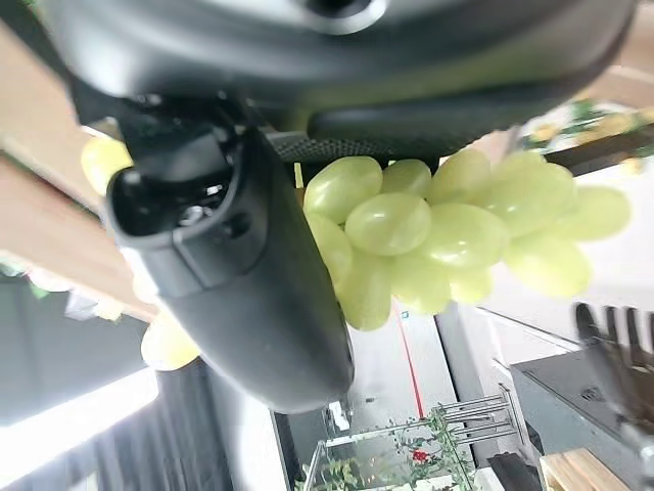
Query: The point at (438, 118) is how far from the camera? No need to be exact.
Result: Approx. 6 cm
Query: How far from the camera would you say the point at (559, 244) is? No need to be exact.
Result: Approx. 11 cm
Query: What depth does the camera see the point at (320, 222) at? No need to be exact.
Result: Approx. 10 cm
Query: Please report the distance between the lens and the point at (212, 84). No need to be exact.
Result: Approx. 5 cm
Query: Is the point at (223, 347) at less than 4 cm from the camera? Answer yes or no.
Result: No
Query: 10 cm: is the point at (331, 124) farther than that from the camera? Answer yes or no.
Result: No
